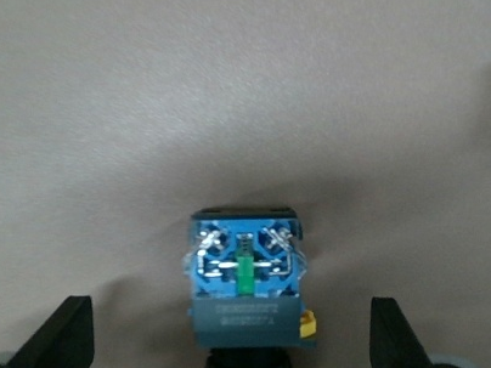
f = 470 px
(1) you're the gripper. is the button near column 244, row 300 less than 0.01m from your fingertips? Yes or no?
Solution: no
